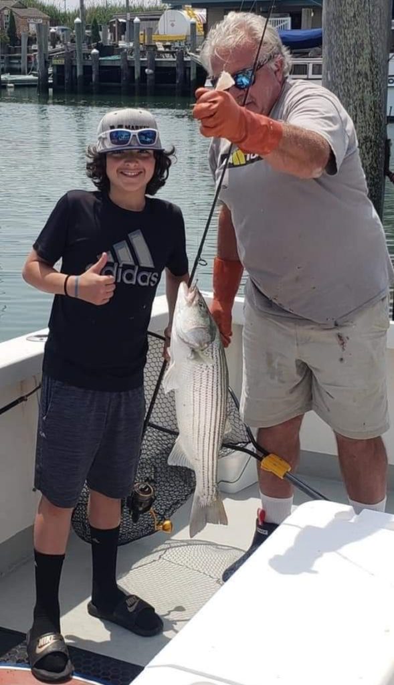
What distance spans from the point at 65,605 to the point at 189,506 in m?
0.91

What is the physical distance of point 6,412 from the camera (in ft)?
10.1

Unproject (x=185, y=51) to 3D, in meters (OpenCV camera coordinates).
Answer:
(-0.61, -15.60, 45.09)

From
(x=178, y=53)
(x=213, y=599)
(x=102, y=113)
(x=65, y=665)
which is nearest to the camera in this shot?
(x=213, y=599)

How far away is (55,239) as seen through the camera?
8.10 feet

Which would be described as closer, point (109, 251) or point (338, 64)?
point (109, 251)

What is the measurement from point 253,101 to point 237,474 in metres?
1.90

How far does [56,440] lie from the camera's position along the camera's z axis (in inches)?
98.7

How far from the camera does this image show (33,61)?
212 ft

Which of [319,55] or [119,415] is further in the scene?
[319,55]

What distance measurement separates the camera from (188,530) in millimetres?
3555

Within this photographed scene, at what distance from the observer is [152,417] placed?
11.6 ft

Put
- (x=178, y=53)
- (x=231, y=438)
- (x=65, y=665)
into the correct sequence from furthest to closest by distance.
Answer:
(x=178, y=53), (x=231, y=438), (x=65, y=665)

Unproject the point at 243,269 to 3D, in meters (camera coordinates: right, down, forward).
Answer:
(0.17, -0.27, 3.11)

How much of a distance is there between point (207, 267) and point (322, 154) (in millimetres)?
10042

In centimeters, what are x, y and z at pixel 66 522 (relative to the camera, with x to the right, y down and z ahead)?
(-40, 56, 260)

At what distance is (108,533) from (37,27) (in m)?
52.1

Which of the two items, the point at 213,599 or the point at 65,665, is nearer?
the point at 213,599

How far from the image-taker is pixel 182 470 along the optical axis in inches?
143

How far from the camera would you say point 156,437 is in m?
3.53

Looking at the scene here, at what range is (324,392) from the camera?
2840 mm

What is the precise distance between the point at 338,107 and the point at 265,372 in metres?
0.92

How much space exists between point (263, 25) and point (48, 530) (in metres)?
1.71
